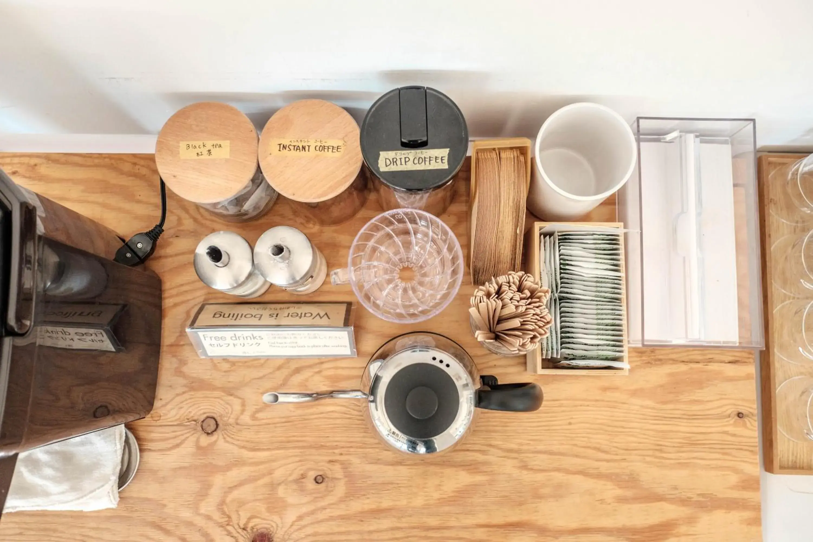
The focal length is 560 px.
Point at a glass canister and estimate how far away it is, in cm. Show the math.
Position in the image: (415, 148)
Edge pixels: (411, 86), (416, 208)
Size in the image = sqrt((416 - 411)**2 + (208 - 86)**2) = 122 px
Real size ~ 10.9 cm
Distance = focal length * real size / size in the image = 560 * 10.9 / 122 = 50.0 cm
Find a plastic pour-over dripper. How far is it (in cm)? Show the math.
Position in the image: (403, 266)
Edge pixels: (330, 280), (462, 254)
Size in the image = sqrt((462 - 330)**2 + (280 - 254)**2) = 135 px
Real size ~ 14.3 cm
Distance = focal length * real size / size in the image = 560 * 14.3 / 135 = 59.3 cm
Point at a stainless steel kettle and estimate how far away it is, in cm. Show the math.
Position in the image: (426, 392)
Edge pixels: (265, 395), (541, 395)
Size in the image = 541 - 265 = 276 px
Real size ~ 26.0 cm
Distance = focal length * real size / size in the image = 560 * 26.0 / 276 = 52.8 cm
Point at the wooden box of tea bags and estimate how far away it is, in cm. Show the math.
Position in the image: (580, 296)
Edge pixels: (572, 223), (587, 373)
Size in the image = sqrt((587 - 572)**2 + (373 - 223)**2) = 151 px
Real size ~ 15.1 cm
Distance = focal length * real size / size in the image = 560 * 15.1 / 151 = 56.0 cm
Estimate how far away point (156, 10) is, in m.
0.47
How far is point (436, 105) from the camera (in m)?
0.50
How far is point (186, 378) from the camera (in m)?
0.60
